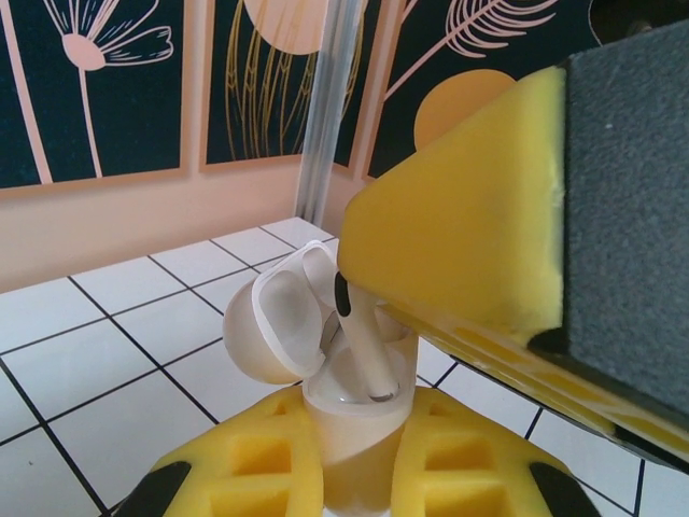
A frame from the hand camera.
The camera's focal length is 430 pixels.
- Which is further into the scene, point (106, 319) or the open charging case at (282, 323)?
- point (106, 319)
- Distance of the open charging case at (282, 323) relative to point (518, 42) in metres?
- approximately 0.615 m
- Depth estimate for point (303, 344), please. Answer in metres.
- approximately 0.083 m
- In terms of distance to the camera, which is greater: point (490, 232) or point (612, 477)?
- point (612, 477)
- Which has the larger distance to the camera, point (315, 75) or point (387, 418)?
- point (315, 75)
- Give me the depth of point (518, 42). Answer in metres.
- approximately 0.558 m
